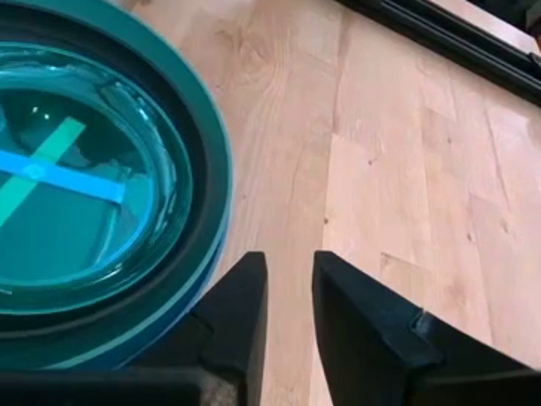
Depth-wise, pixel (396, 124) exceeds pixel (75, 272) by 23.4 cm.
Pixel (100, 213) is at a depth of 23.9 cm.
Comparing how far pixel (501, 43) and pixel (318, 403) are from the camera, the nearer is pixel (318, 403).
